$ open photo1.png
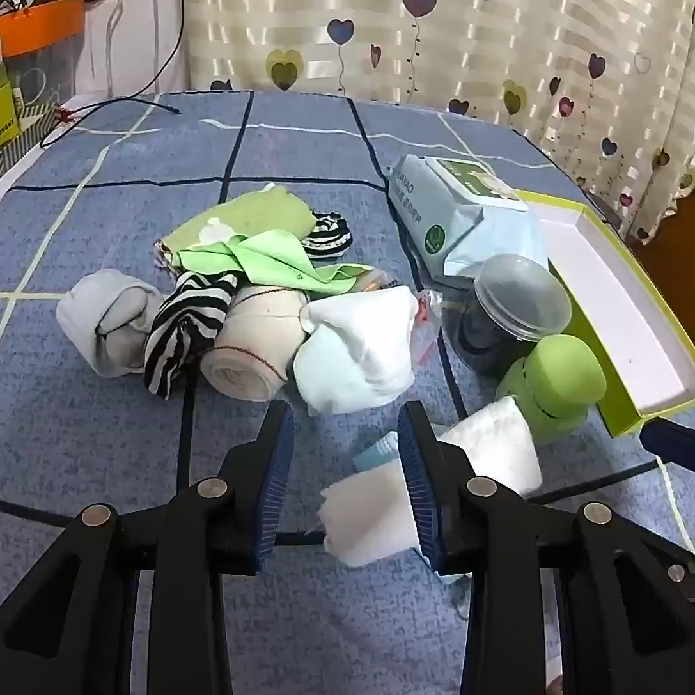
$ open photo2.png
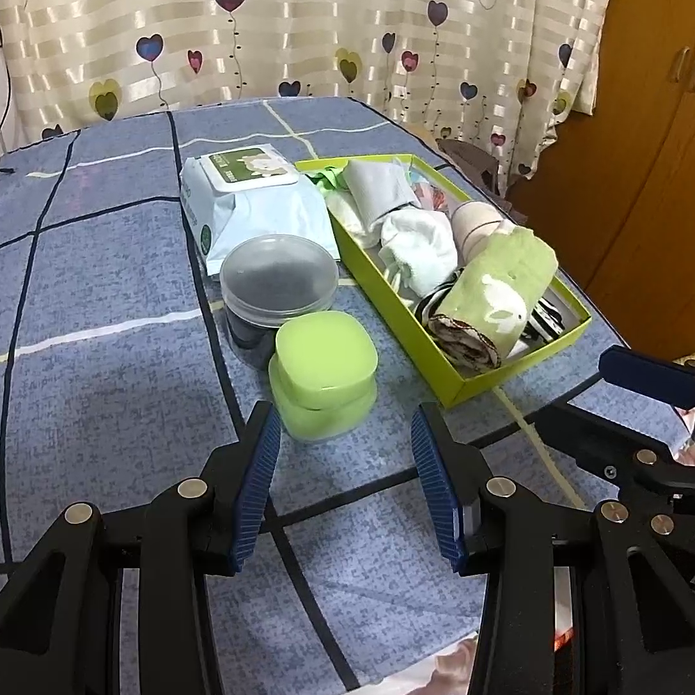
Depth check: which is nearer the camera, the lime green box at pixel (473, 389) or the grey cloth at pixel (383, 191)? The lime green box
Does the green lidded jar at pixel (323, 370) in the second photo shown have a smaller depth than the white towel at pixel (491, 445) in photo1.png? No
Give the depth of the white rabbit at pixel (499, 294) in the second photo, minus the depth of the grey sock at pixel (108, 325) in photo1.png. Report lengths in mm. 56 mm
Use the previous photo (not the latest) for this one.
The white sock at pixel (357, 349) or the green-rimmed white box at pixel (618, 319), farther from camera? The green-rimmed white box
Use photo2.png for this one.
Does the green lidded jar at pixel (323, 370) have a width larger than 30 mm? Yes
